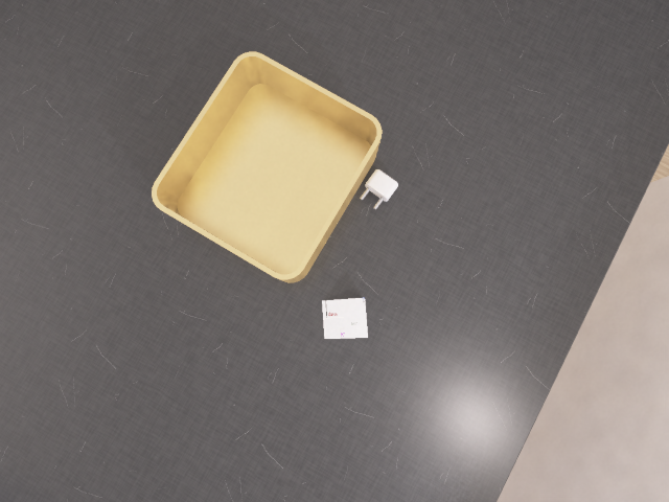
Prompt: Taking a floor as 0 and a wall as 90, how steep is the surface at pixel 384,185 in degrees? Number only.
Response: 1

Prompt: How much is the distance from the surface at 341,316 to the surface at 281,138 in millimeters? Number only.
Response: 219

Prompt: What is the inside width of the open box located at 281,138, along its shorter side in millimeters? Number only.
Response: 168

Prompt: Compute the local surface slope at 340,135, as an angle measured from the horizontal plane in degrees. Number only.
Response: 0

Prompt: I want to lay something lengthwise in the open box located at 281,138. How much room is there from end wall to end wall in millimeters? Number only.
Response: 187

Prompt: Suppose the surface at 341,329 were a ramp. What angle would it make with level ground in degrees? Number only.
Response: 24

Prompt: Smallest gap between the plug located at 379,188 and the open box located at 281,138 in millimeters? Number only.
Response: 6

